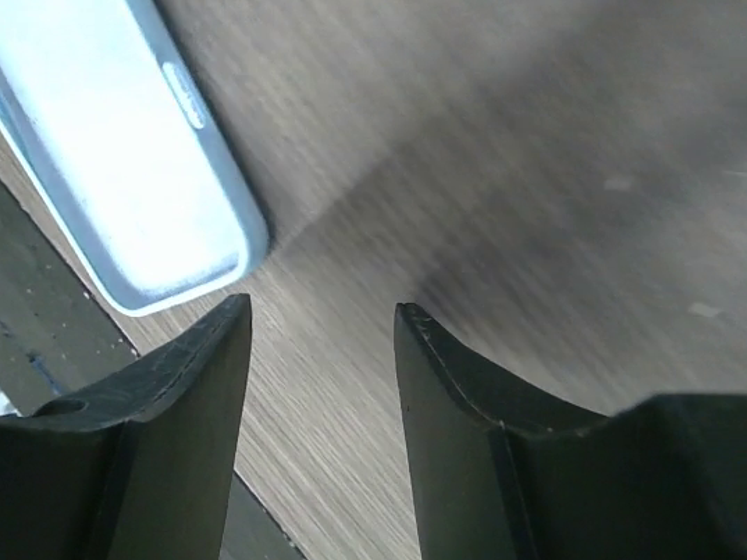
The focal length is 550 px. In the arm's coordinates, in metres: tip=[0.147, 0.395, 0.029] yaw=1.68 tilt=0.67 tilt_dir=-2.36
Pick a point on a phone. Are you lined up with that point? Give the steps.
Phone: pixel (42, 0)
Spot straight below the gripper: (344, 292)
Offset right in the picture ≈ -0.102 m
Offset up in the picture ≈ 0.082 m
Picture right, in the arm's axes = (cos(yaw), sin(yaw)) = (cos(1.68), sin(1.68)) = (-0.109, 0.994)
Picture up, in the arm's axes = (-sin(yaw), cos(yaw)) = (-0.994, -0.109)
Move = offset right · picture right + offset up · picture up = -0.102 · (-0.109, 0.994) + 0.082 · (-0.994, -0.109) = (-0.070, -0.110) m
Goal = tip + move = (0.147, 0.395) + (-0.070, -0.110) = (0.077, 0.285) m
Length of the move = √((-0.070)² + (-0.110)²) = 0.130 m
Lined up (within 0.02 m)? 0.130 ≥ 0.02, so no
